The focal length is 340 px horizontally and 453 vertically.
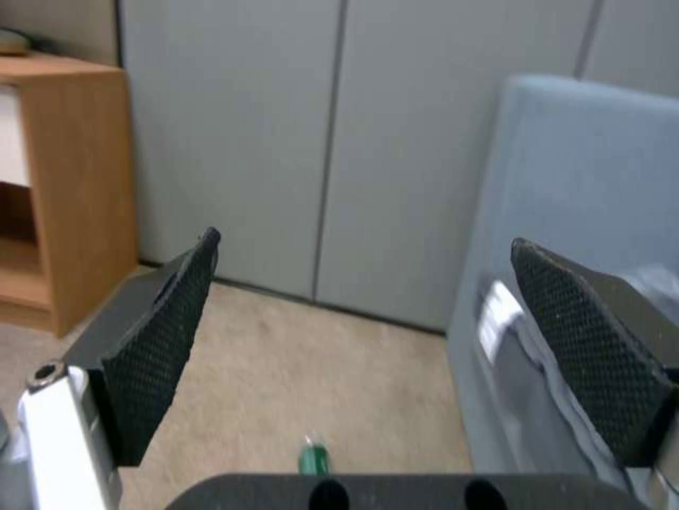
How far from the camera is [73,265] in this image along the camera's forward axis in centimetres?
80.8

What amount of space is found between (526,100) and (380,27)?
0.35 metres

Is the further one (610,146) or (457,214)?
(457,214)

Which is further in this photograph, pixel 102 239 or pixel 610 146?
pixel 102 239

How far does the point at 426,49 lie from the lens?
2.688ft

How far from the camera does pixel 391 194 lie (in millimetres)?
931

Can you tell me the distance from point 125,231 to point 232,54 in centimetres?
49.4

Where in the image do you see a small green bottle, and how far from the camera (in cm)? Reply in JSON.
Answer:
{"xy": [314, 458], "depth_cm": 58.9}

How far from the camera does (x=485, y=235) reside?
0.80m

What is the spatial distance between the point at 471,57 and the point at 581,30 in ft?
0.80

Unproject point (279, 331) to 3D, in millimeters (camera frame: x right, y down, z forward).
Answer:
(-166, 150, 937)

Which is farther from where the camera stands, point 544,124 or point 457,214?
point 457,214

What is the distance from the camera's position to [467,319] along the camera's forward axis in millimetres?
842

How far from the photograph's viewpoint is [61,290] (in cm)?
78.1

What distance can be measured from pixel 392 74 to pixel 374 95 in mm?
57

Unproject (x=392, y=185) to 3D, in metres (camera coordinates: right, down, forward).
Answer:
(0.139, -0.145, 0.924)

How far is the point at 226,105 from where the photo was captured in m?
0.91

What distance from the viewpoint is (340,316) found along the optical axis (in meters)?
1.04
